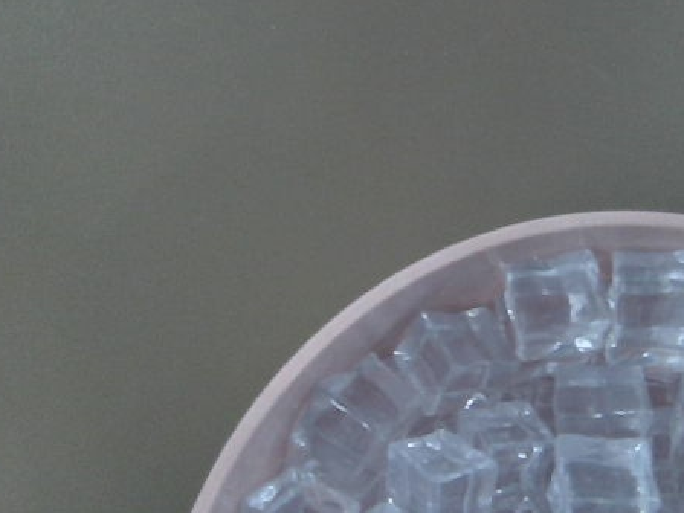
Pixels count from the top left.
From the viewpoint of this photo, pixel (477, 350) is 17 centimeters away.
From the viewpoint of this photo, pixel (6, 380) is 24 centimeters away.
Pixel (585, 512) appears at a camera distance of 17 centimeters.
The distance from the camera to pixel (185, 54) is 26 centimeters.
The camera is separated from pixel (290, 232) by 25 centimeters.
